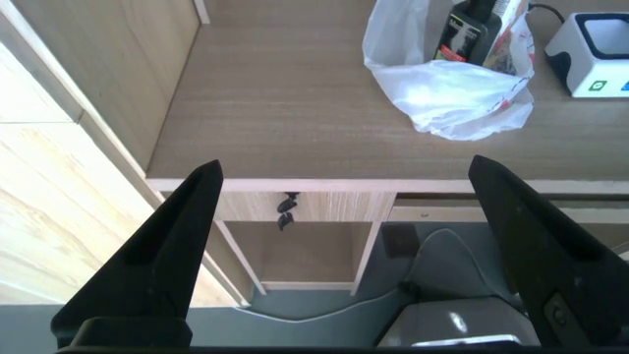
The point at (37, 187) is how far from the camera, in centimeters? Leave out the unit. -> 38.5
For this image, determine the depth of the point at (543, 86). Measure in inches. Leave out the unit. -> 18.9
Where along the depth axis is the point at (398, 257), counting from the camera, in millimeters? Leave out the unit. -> 1052
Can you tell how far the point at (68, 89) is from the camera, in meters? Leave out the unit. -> 0.280
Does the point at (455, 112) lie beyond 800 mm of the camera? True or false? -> false
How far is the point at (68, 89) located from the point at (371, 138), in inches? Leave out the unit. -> 12.6
